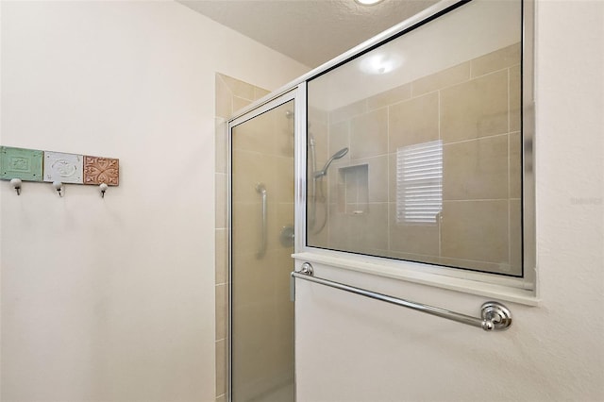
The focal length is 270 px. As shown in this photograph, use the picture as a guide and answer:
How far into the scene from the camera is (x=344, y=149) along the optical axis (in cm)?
109

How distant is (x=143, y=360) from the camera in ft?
4.23

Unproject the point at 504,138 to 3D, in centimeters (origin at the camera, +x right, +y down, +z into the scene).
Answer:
(51, -16, 67)

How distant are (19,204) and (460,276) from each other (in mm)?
1507

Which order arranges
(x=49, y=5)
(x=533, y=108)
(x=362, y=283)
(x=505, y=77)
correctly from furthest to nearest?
(x=49, y=5)
(x=362, y=283)
(x=505, y=77)
(x=533, y=108)

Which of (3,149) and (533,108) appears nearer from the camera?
(533,108)

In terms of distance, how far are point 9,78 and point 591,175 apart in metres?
1.73

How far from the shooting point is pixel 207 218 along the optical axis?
4.97 feet

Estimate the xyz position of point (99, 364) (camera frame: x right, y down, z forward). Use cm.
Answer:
(-87, 71, 117)

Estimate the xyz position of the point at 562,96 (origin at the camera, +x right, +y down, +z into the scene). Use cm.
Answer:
(51, -20, 52)

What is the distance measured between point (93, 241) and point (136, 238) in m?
0.16

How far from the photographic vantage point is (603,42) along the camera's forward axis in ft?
1.58

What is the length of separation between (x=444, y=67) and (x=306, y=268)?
86cm

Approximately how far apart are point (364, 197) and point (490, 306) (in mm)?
545

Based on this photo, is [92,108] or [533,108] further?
[92,108]

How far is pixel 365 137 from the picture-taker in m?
1.05

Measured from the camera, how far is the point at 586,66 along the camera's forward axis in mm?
499

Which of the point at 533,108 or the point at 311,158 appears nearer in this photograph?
the point at 533,108

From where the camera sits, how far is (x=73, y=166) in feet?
3.60

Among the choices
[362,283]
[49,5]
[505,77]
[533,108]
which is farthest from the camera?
[49,5]

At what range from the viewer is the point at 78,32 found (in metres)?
1.13

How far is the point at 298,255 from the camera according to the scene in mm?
1103

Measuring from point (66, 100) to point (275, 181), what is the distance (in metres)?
0.92
